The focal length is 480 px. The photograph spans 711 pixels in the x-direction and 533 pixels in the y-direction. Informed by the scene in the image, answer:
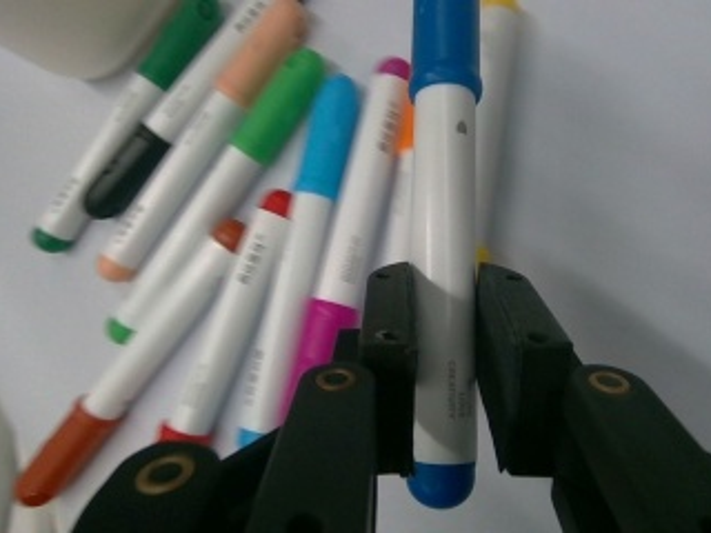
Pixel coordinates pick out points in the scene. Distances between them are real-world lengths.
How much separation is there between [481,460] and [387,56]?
0.151m

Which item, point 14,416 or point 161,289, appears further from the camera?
point 14,416

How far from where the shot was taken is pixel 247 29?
0.210m

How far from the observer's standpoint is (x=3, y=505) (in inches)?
11.34

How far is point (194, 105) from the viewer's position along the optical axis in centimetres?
21.8

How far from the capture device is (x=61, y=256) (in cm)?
24.4

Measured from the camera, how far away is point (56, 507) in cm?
21.1

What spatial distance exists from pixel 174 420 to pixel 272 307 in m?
0.058

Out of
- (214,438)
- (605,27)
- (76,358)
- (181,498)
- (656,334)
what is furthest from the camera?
(76,358)

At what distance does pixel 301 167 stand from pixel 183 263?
0.205 feet

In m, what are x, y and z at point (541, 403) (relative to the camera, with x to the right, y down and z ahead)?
(0.028, 0.021, 0.070)

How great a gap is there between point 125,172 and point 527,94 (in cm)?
17.1

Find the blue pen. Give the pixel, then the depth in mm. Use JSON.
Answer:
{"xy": [443, 209], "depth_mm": 88}

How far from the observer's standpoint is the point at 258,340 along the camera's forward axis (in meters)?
0.173

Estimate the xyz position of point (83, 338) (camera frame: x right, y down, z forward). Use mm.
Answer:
(-121, 32, 226)

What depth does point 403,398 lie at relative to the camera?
0.075 m

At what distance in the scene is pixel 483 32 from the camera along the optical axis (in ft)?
0.560

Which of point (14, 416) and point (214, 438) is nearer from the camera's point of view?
point (214, 438)
